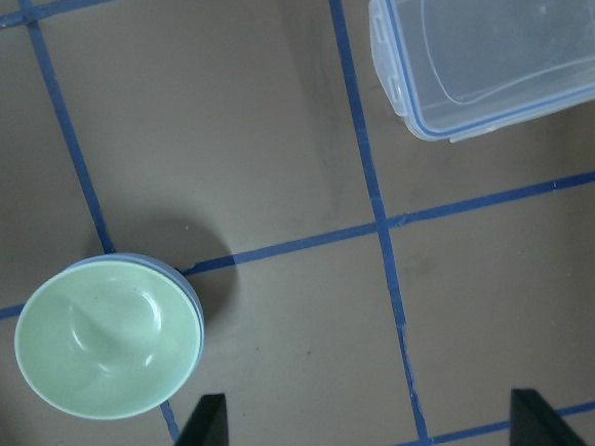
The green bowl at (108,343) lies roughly 35 cm from the fingertips.
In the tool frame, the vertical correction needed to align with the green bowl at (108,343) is 7 cm down.
